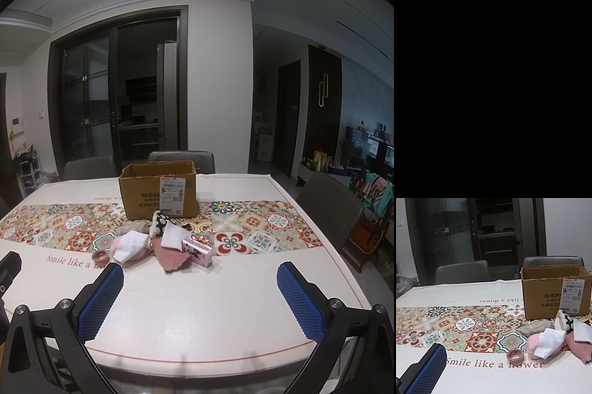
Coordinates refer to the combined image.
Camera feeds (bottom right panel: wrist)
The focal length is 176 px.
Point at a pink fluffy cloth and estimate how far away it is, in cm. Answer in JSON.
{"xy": [579, 348], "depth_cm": 43.3}
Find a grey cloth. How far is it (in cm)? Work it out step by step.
Location: (535, 327)
Edges: (520, 332), (551, 320)
Span in pixels = √((551 - 520)² + (332 - 320)²) = 33 px
Real span ≈ 10.5 cm
Distance = focal length · real span / span in pixels = 176 · 10.5 / 33 = 56.0 cm
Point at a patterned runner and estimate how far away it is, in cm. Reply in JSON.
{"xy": [451, 326], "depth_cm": 61.0}
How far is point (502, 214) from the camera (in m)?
3.65
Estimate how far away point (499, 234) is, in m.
3.52
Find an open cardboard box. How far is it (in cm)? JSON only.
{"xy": [556, 292], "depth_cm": 56.2}
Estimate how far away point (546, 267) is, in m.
0.68
